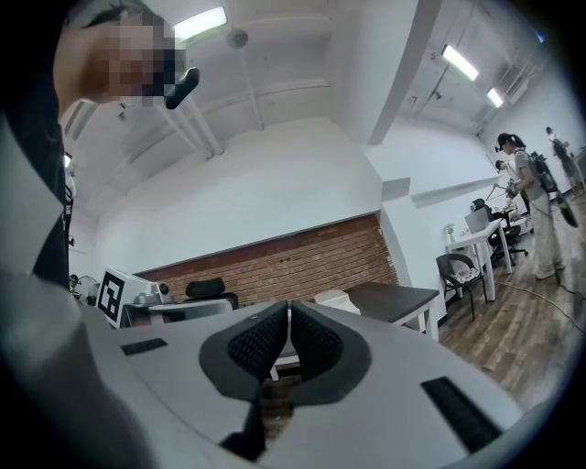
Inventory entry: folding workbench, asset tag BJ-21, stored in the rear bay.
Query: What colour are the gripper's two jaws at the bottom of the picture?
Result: The gripper's jaws are black.
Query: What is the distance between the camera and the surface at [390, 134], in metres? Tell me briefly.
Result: Roughly 1.6 m.
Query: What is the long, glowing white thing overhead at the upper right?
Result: A ceiling light
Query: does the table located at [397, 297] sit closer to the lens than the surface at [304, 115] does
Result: Yes.
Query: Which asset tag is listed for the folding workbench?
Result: BJ-21
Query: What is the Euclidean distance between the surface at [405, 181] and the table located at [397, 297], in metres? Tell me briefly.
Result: Around 1.2 m, point to point.
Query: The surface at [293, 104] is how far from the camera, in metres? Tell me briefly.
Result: Roughly 1.6 m from the viewpoint.
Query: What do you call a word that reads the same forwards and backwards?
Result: A palindrome
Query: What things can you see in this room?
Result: There are tables, chairs, ceiling lights, a brick wall section, a black-and-white marker, a gripper and some people.
